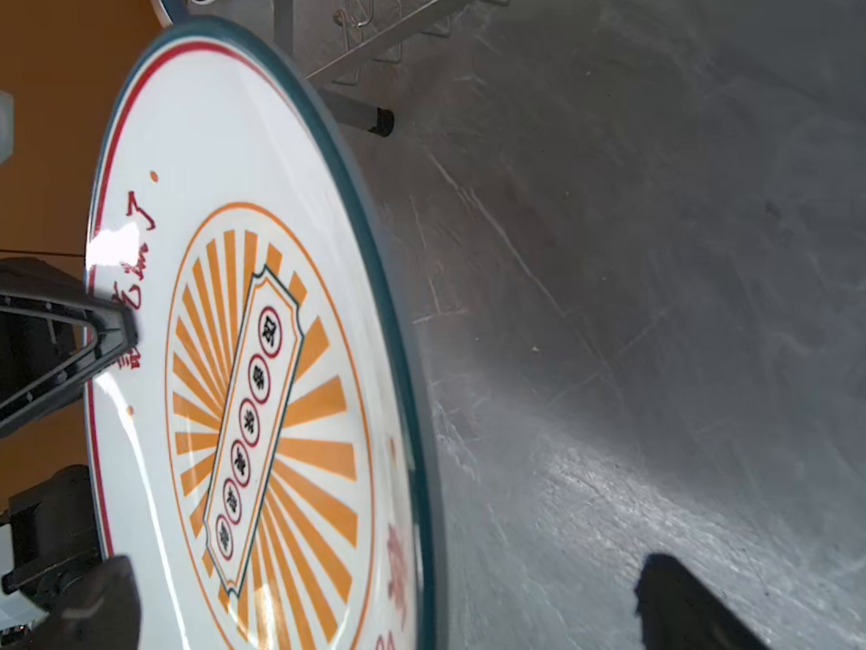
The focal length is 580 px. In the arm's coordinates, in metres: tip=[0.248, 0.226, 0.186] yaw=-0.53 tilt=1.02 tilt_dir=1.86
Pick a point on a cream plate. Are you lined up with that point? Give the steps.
Cream plate: pixel (254, 422)
Spot straight below the gripper: (400, 578)
Offset right in the image: about -0.069 m
Offset up in the image: about 0.017 m
Image right, in the arm's axes = (cos(yaw), sin(yaw)) = (cos(-0.53), sin(-0.53)) = (0.863, -0.506)
Image up, in the arm's axes = (-sin(yaw), cos(yaw)) = (0.506, 0.863)
Move = offset right * image right + offset up * image up = -0.069 * (0.863, -0.506) + 0.017 * (0.506, 0.863) = (-0.051, 0.050) m
New position = tip + move = (0.248, 0.226) + (-0.051, 0.050) = (0.197, 0.276) m
Distance to move = sqrt((-0.051)^2 + 0.050^2) = 0.071 m
Lined up (within 0.02 m)? 0.071 >= 0.02, so no
